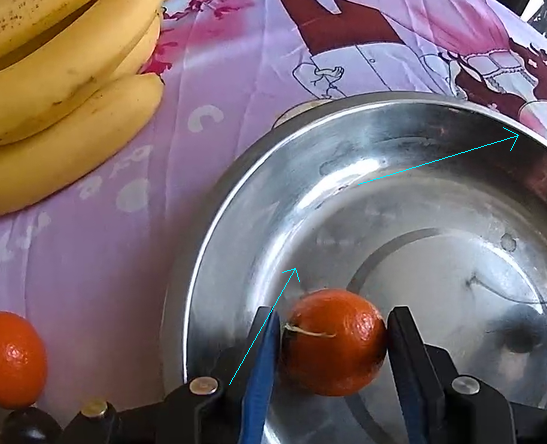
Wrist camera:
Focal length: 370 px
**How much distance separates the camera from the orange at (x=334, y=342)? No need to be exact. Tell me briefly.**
101 mm, roughly.

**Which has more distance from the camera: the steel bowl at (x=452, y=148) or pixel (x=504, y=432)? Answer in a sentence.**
The steel bowl at (x=452, y=148) is further away.

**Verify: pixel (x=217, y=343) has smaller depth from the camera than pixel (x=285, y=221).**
Yes

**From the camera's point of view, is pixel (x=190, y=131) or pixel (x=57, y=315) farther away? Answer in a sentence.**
My answer is pixel (x=190, y=131).

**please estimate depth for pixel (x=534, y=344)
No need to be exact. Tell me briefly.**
Estimated at 138 mm.

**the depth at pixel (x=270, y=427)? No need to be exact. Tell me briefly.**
Roughly 121 mm from the viewpoint.

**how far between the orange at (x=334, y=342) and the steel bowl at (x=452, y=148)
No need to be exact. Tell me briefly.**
About 131 mm apart.

